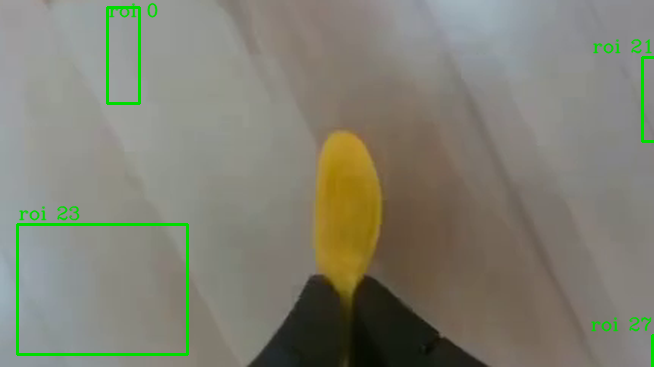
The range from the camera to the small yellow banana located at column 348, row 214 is 4.4 in.
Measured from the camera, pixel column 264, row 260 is 4.7 in away.
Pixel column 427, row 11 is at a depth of 4.4 in.
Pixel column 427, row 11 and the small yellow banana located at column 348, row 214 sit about 1.9 in from each other.
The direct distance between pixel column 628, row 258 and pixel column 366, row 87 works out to 2.8 in.
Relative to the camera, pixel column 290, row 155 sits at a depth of 4.6 in.
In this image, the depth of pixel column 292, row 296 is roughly 4.7 in.
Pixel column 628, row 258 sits 4.5 in from the camera.
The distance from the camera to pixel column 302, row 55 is 4.5 in.
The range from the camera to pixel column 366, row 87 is 4.5 in.
